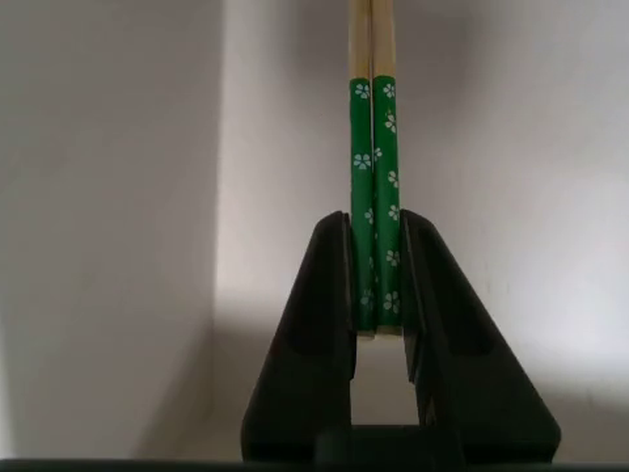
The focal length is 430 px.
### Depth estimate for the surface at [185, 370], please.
230 mm

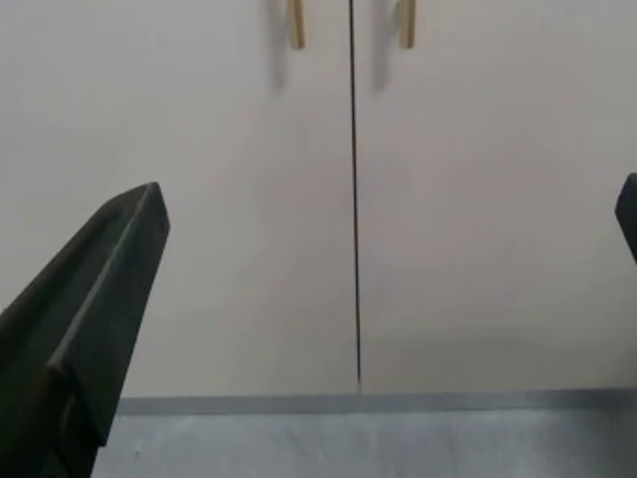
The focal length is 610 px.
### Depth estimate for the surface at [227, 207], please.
518 mm

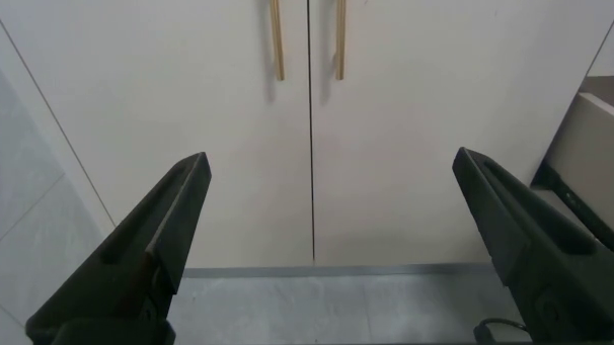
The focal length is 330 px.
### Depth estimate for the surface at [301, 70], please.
425 mm

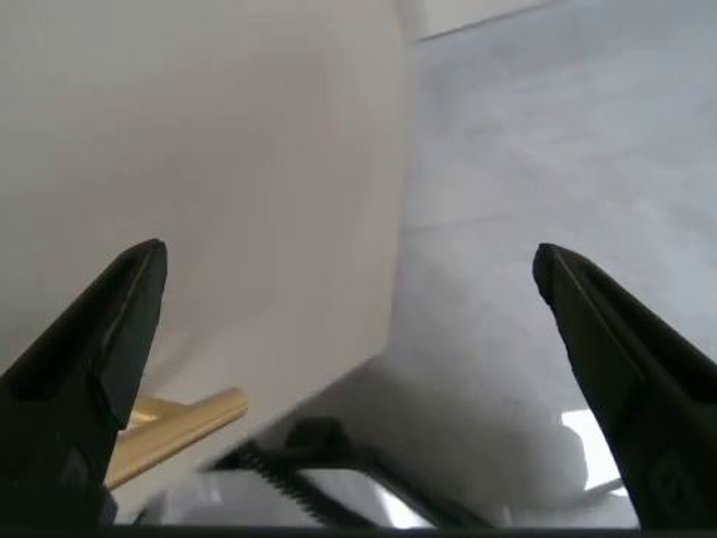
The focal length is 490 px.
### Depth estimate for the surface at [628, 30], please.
636 mm

